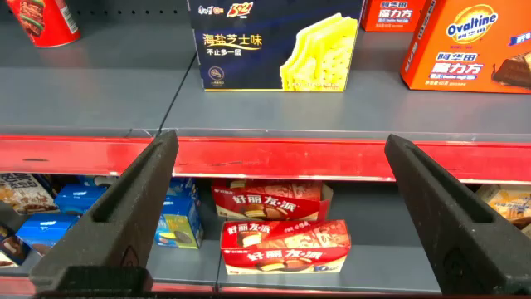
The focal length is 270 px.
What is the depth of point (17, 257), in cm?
57.7
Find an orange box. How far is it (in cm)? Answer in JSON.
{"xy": [473, 41], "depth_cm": 27.6}
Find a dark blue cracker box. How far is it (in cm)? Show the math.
Location: (279, 41)
Endpoints: (195, 46), (353, 46)
Span in the image = 353 - 195 = 158 px
True span ≈ 16.9 cm
Depth = focal length · true span / span in the image = 270 · 16.9 / 158 = 28.9 cm
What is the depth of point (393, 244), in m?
0.616
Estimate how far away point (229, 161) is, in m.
0.272
